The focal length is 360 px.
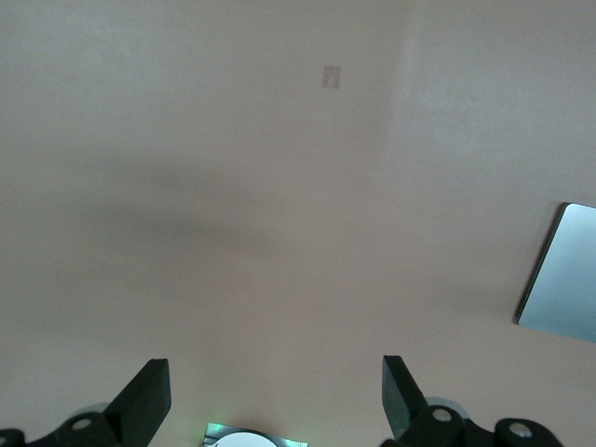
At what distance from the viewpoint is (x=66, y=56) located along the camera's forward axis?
52.2 cm

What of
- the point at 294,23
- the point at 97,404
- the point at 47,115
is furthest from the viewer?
the point at 97,404

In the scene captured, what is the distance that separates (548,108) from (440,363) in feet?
1.416

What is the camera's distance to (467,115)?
512mm

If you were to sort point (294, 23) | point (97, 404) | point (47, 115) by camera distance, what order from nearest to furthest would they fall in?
1. point (294, 23)
2. point (47, 115)
3. point (97, 404)

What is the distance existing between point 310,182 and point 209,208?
16.5 cm

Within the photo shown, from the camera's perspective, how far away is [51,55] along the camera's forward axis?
522 millimetres

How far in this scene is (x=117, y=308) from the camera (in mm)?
624

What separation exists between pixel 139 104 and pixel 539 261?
659mm

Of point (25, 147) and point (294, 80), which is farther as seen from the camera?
point (25, 147)

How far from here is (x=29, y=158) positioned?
56.3 centimetres

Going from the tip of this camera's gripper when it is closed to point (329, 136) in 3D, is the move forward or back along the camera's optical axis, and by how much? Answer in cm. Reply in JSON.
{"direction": "forward", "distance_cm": 36.6}

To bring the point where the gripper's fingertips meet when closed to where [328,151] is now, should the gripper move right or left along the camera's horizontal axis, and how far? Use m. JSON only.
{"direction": "right", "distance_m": 0.051}

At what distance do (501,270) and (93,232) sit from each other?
66.2 centimetres

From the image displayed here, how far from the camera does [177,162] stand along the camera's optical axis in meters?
0.552

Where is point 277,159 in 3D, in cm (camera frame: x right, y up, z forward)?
(-3.4, 10.2, 54.3)

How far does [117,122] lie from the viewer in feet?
1.778

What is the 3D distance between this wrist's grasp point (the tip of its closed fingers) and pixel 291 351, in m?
0.487

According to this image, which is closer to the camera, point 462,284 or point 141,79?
point 141,79

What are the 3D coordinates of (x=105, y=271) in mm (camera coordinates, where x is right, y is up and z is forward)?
(-330, -74, 607)

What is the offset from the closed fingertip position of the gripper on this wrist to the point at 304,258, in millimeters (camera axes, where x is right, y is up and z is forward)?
(15, 13, 417)

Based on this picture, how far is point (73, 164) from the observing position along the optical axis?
562 millimetres

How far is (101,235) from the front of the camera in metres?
0.590

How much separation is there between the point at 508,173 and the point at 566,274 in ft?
0.617

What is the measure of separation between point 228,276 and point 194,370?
19.9 centimetres

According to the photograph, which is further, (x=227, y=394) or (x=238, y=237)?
(x=227, y=394)

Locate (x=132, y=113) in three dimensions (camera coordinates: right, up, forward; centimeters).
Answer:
(-25.2, 17.1, 53.7)
